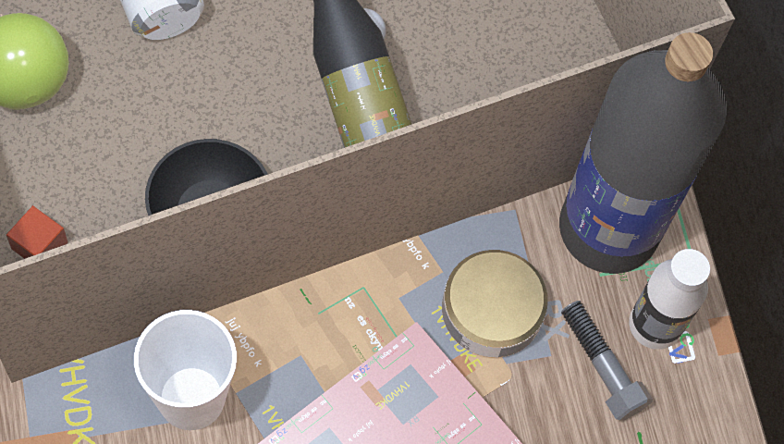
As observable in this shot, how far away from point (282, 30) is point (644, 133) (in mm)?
415

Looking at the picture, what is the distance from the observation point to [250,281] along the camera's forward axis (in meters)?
1.380

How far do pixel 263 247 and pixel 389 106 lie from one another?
167 millimetres

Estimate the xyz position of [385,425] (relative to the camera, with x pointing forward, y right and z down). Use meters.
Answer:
(1.345, -0.005, 0.161)

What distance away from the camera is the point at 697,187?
1947 mm

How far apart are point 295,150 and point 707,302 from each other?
0.374 meters

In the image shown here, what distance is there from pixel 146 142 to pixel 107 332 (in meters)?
0.187

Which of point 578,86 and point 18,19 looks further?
point 18,19

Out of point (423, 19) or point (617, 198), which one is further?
point (423, 19)

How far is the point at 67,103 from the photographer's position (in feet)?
4.814

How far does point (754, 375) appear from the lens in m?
1.855

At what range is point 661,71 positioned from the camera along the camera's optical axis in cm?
119.3

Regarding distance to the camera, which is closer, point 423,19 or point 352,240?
point 352,240

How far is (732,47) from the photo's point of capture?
1.760 meters

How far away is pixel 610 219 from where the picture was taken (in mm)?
1345

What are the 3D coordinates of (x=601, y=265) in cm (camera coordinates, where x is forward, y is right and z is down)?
(142.8, 17.6, 3.7)

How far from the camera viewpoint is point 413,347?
1372 millimetres
